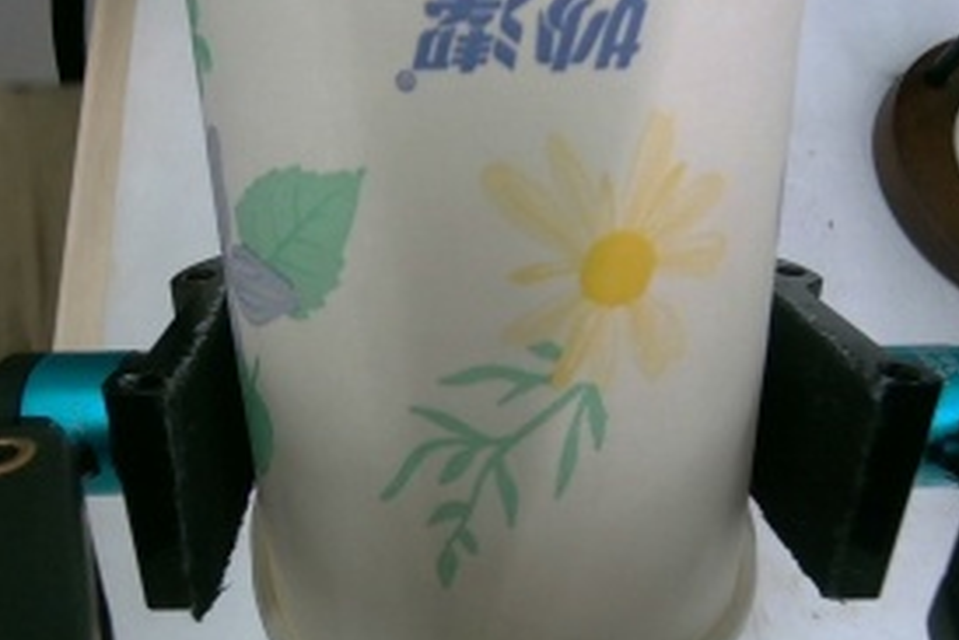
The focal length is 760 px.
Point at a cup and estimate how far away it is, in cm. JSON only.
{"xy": [495, 96], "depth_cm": 6.3}
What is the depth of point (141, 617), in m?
0.18
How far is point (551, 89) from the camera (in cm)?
6.3
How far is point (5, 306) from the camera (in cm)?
31.5
